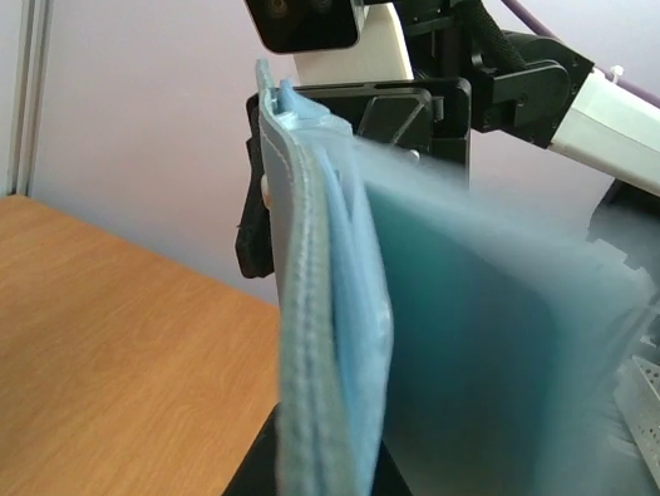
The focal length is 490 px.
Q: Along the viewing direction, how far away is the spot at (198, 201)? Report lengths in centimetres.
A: 79.7cm
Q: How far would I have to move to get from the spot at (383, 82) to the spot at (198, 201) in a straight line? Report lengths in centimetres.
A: 63.7cm
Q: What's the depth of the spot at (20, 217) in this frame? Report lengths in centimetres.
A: 76.1cm
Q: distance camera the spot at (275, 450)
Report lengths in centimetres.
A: 7.0cm
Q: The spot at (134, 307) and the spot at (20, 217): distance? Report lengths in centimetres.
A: 27.5cm
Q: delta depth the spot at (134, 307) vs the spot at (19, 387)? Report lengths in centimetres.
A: 18.2cm
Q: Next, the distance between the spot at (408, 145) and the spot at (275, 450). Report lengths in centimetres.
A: 13.7cm
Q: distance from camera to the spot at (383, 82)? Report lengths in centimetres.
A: 20.6cm
